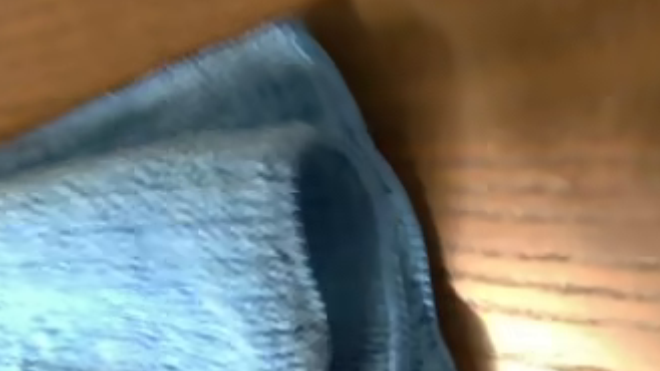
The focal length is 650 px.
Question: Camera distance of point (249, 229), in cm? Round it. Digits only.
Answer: 14

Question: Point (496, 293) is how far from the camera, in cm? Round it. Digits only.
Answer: 14

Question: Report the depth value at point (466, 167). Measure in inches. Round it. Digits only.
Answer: 5

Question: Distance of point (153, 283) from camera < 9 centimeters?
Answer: No.

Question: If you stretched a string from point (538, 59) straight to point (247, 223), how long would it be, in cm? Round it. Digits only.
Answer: 7

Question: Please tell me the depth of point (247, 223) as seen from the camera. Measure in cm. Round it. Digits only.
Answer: 14

